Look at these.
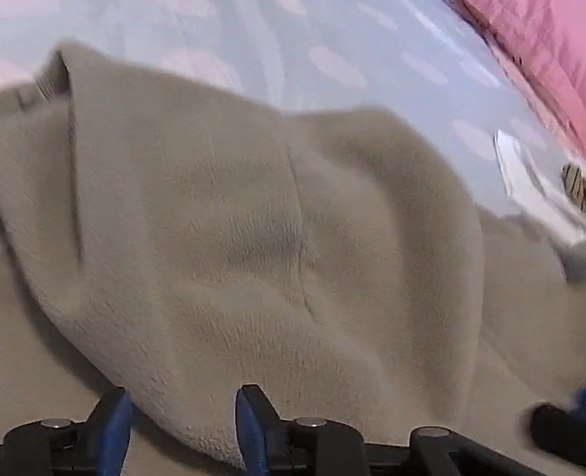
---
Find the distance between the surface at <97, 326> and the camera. approximately 0.198 metres
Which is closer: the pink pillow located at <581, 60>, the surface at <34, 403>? the surface at <34, 403>
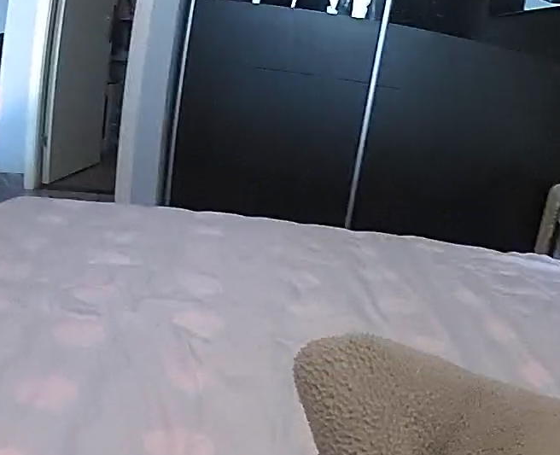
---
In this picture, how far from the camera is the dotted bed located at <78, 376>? approximately 0.714 metres
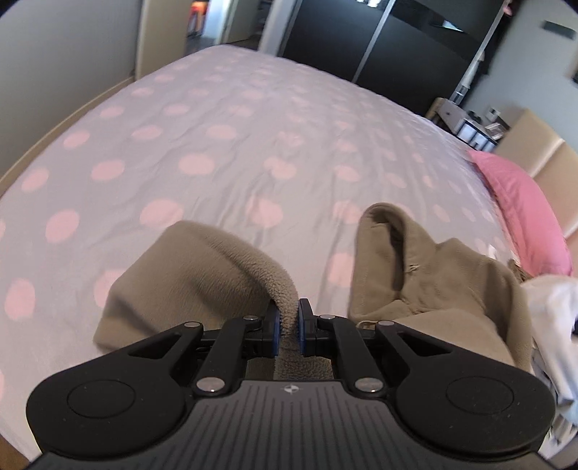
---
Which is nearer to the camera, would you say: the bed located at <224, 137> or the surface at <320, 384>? the surface at <320, 384>
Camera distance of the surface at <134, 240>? approximately 0.354 metres
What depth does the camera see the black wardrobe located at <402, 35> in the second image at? approximately 2.307 metres
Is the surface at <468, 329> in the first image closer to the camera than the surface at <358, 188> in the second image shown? yes
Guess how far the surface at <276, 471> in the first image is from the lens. approximately 0.095 metres
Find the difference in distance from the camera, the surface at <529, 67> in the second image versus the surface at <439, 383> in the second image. approximately 2.152 metres
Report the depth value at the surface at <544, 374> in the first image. approximately 0.335 metres
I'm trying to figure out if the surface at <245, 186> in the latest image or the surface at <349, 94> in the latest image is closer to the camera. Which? the surface at <245, 186> in the latest image
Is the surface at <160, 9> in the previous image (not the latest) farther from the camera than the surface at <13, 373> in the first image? yes
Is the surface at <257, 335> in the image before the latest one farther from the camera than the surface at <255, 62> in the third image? no
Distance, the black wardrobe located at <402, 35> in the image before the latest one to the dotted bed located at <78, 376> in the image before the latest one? approximately 1.954 metres
